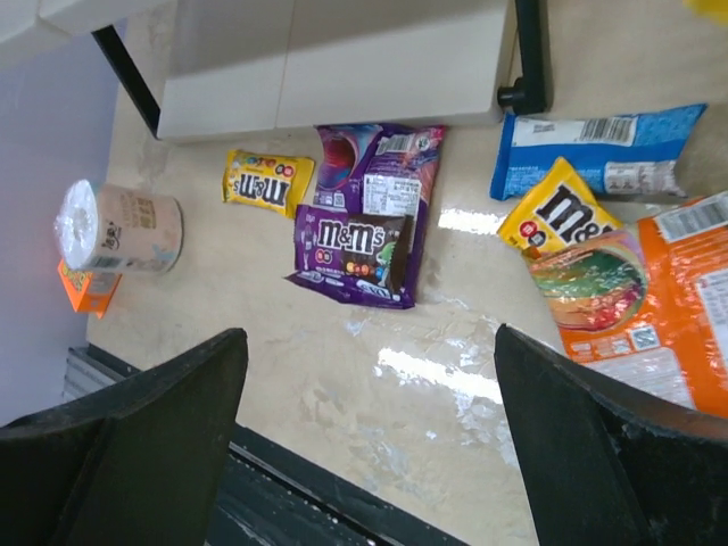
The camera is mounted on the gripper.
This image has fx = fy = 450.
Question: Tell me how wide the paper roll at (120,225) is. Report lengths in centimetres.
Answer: Around 10.7 centimetres across.

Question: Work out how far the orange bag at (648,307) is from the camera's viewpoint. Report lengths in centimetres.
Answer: 23.9 centimetres, roughly.

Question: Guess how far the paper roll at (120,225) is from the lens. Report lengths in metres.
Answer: About 0.516 metres.

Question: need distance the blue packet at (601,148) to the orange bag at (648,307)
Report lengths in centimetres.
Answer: I'd say 10.5 centimetres.

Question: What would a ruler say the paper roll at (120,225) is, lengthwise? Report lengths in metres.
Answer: I'd put the paper roll at (120,225) at 0.151 metres.

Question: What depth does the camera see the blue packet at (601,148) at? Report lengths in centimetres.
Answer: Around 27.8 centimetres.

